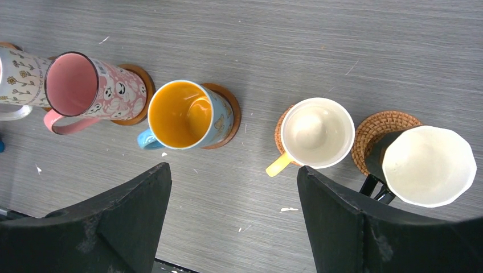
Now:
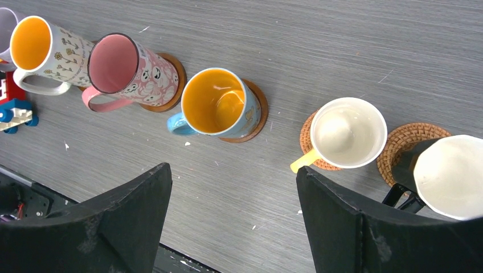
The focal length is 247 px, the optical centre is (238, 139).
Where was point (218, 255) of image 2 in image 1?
[208, 260]
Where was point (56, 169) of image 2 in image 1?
[31, 194]
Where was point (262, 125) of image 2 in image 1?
[237, 128]
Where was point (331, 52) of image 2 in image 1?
[297, 47]
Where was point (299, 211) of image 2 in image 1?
[282, 209]
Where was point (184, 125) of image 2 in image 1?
[154, 142]
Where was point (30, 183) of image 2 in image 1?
[5, 212]
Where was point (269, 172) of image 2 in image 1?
[248, 174]
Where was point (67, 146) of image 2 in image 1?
[39, 169]
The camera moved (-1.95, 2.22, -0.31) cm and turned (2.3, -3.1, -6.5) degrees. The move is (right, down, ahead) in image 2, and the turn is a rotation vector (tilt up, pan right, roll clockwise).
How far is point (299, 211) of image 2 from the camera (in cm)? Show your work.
Same point in image 1: (282, 209)
Lens distortion: small
Without the rotation = (282, 209) rotated by (-2.3, 3.1, 6.5) degrees = (288, 226)
Shift in y = 226 − 211 = 15 px
Pixels from centre = 226 − 139 = 87 px
Depth = (focal length × move down − pixels from centre × move ahead) / shift = (247 × 2.22 − 87 × (-0.31)) / 15 = (548.34 − (-26.97)) / 15 = 575.31 / 15 = 38.4 cm
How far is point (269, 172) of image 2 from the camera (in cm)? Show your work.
Same point in image 1: (248, 174)
Lens distortion: small
Without the rotation = (248, 174) rotated by (-2.3, 3.1, 6.5) degrees = (257, 186)
Shift in y = 186 − 172 = 14 px
Pixels from centre = 186 − 139 = 47 px
Depth = (focal length × move down − pixels from centre × move ahead) / shift = (247 × 2.22 − 47 × (-0.31)) / 14 = (548.34 − (-14.57)) / 14 = 562.91 / 14 = 40.2 cm
